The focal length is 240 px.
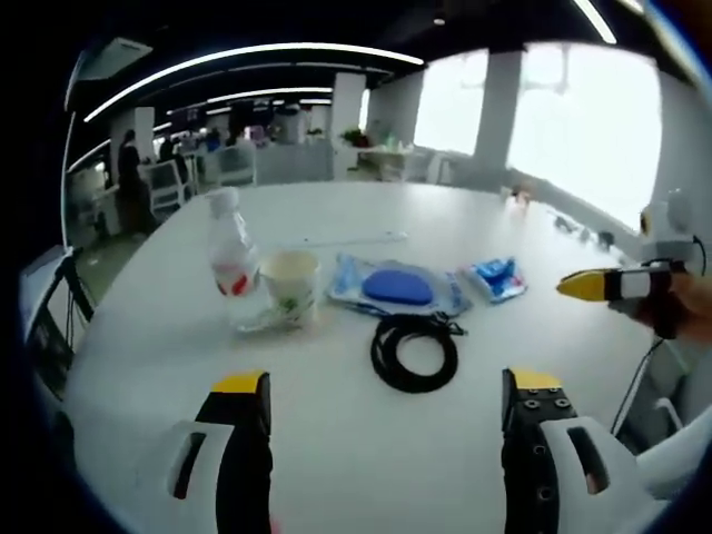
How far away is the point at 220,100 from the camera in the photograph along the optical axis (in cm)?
325.1

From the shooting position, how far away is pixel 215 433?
5.2 cm

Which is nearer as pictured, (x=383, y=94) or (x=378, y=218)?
(x=378, y=218)

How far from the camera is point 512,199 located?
1.13 meters

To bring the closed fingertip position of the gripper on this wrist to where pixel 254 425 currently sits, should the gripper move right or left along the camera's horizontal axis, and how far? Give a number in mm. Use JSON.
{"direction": "left", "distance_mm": 43}

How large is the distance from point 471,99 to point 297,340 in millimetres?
3589

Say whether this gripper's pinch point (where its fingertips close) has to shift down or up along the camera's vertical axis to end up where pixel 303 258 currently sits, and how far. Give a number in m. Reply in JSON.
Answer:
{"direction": "up", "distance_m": 0.069}

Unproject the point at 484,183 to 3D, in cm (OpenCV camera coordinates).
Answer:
(133.1, -114.5, 261.3)

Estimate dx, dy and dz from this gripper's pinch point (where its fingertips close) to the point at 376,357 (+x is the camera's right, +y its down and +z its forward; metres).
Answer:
(0.000, 0.045, 0.135)

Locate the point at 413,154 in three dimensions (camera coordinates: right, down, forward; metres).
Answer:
(0.429, -1.491, 2.657)

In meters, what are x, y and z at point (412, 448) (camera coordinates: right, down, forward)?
(0.031, 0.163, 0.175)

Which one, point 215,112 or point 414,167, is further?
point 215,112

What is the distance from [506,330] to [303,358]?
0.29 m

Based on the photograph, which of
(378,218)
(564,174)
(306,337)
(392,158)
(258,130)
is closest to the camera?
(306,337)

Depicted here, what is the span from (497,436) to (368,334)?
0.20 m

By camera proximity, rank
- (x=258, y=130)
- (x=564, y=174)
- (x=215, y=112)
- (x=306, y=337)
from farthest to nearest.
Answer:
(x=215, y=112) > (x=258, y=130) > (x=564, y=174) > (x=306, y=337)

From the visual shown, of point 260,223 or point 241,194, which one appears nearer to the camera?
point 260,223

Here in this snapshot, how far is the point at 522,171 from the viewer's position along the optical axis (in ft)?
6.80

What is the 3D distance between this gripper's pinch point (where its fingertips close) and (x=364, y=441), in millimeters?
118

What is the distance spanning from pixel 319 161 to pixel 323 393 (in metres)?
1.25

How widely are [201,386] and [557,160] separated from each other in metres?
2.75

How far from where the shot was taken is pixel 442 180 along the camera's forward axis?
270.5 cm

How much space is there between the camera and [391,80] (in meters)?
4.09

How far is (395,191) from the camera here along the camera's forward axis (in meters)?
0.93

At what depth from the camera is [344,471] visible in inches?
5.94

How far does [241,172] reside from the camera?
197.0 centimetres

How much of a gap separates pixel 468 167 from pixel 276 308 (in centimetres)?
303.4
